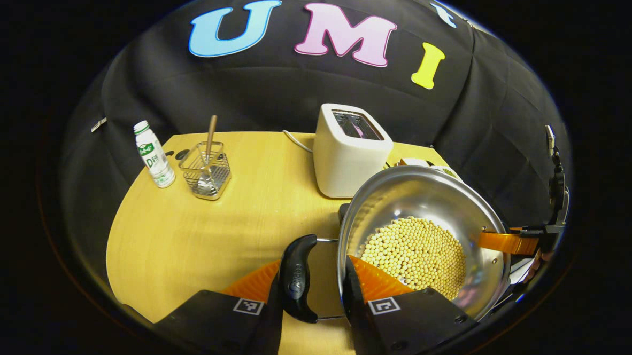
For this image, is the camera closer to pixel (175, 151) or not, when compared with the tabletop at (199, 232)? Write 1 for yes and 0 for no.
0
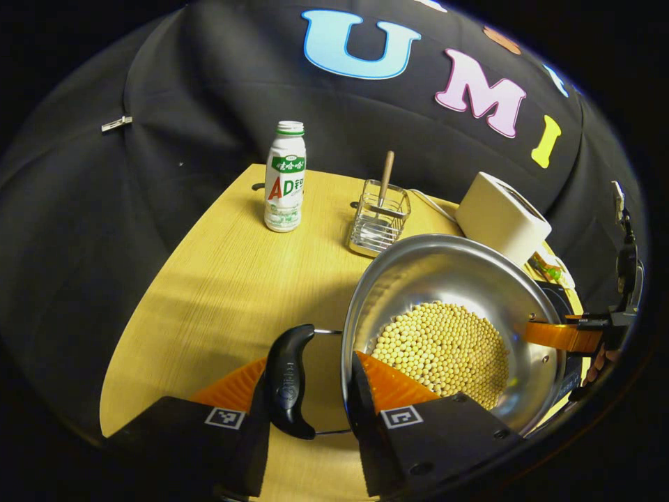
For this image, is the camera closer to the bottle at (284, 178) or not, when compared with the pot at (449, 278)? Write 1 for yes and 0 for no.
0
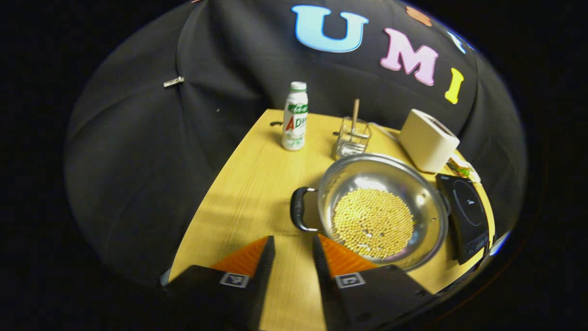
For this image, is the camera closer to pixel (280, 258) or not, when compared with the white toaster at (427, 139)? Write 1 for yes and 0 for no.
1
